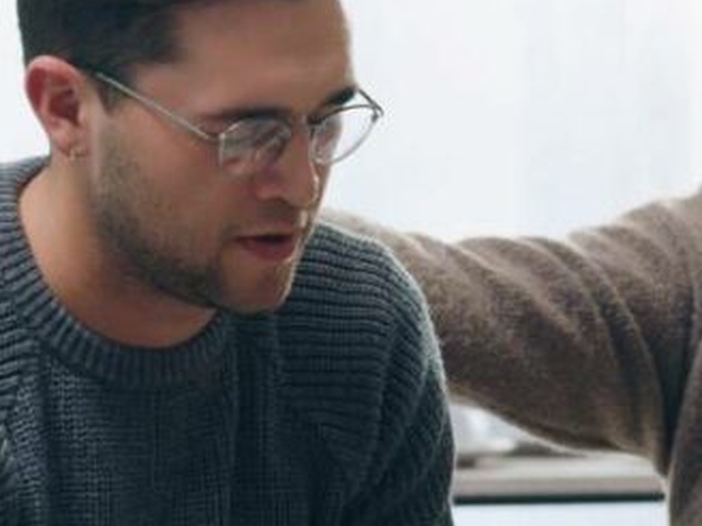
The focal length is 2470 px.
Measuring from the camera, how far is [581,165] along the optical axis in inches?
97.1

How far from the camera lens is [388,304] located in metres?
1.78

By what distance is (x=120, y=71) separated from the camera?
168 cm

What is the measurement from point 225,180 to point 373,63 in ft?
2.65

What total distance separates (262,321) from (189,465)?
0.41ft

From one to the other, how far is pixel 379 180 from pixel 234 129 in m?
0.82

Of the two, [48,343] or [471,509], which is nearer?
[48,343]

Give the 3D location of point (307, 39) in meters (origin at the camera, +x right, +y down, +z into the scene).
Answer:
(-0.03, -0.15, 1.67)

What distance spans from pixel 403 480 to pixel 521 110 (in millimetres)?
763

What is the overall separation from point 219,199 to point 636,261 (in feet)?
1.44

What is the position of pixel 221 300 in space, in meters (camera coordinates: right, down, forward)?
(-0.09, 0.02, 1.65)

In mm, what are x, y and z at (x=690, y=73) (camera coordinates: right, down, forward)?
(340, -190, 2468)

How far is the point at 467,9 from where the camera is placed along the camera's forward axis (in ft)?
8.04

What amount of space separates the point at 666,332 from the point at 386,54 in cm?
61

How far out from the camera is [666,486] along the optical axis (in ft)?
6.49

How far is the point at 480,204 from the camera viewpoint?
247 centimetres

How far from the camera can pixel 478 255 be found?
195 cm

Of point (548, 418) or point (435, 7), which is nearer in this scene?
point (548, 418)

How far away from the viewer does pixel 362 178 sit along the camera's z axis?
2461 mm

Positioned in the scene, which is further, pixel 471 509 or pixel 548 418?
pixel 471 509

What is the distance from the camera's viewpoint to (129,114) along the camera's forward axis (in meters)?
1.68
